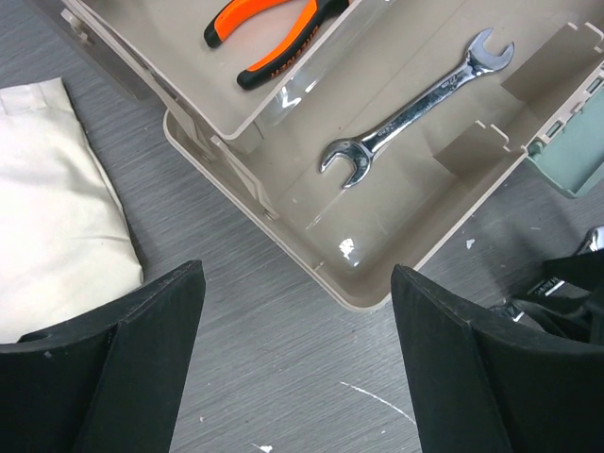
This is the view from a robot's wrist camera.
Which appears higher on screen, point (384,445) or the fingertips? the fingertips
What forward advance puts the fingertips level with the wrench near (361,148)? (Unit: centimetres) 20.9
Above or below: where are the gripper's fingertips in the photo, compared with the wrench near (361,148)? below
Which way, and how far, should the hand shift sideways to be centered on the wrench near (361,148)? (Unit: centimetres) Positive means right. +6.0
